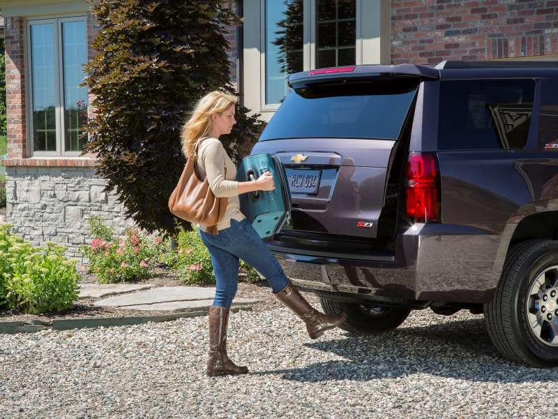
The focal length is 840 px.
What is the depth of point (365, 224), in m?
4.918
